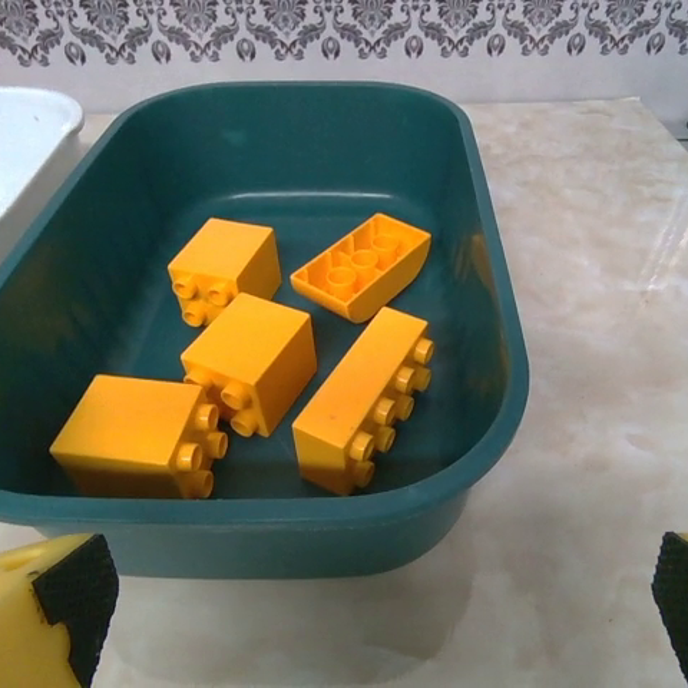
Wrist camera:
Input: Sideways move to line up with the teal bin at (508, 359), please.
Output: 3.4 centimeters right
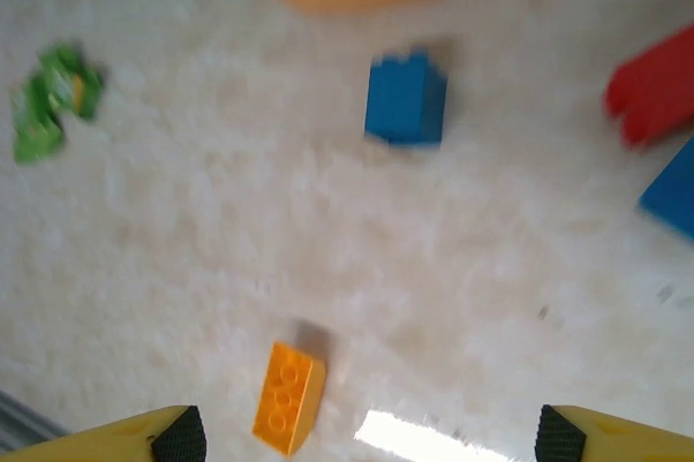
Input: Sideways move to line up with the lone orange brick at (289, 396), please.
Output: 4.8 centimeters left
